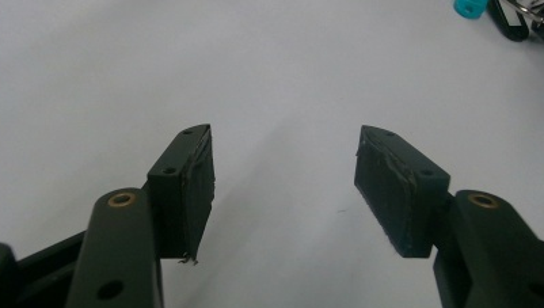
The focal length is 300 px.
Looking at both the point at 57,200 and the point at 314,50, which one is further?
the point at 314,50

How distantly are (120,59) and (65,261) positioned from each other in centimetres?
13.2

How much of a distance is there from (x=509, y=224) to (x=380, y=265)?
3.33 inches

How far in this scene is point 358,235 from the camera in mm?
145

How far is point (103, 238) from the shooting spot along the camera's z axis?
61 mm

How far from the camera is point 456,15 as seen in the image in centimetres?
22.5

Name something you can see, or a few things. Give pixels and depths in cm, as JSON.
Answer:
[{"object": "teal tag", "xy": [470, 2], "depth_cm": 22.0}]

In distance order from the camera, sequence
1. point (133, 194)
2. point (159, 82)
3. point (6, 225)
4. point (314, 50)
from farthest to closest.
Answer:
1. point (314, 50)
2. point (159, 82)
3. point (6, 225)
4. point (133, 194)

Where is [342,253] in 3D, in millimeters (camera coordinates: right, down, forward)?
(33, 47, 141)

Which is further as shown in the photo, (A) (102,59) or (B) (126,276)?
(A) (102,59)

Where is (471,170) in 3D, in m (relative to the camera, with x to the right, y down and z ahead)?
(0.115, 0.009, 0.170)

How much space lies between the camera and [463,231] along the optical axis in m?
0.066

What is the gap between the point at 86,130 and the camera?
146 millimetres

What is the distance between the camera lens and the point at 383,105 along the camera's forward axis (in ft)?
0.589

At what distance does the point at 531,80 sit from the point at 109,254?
0.270 m

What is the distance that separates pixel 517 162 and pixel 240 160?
0.165 metres

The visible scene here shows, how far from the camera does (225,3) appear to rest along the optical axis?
0.195m

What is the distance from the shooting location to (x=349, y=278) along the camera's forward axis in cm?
13.6
